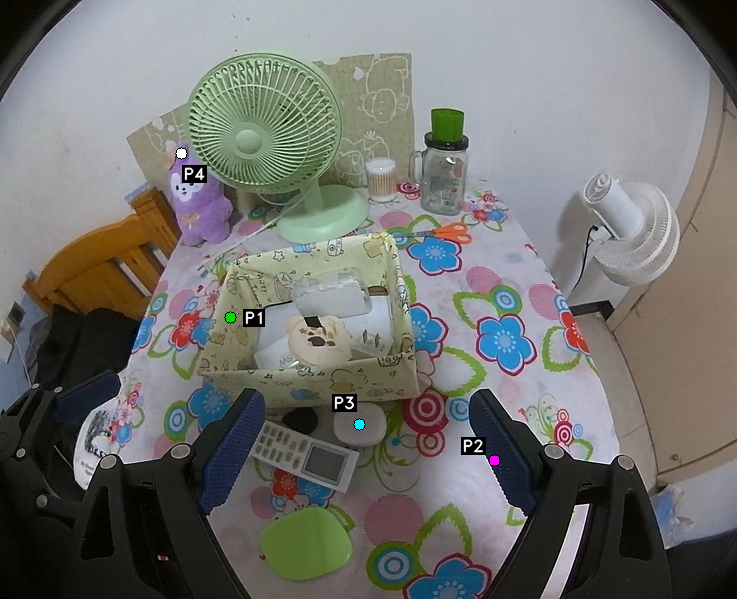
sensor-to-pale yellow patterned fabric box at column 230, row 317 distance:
283 mm
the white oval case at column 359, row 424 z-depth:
266 mm
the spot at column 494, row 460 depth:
83 mm
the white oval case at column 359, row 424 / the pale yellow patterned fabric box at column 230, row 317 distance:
176 mm
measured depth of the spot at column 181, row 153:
398 mm
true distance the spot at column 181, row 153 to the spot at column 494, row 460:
631 mm
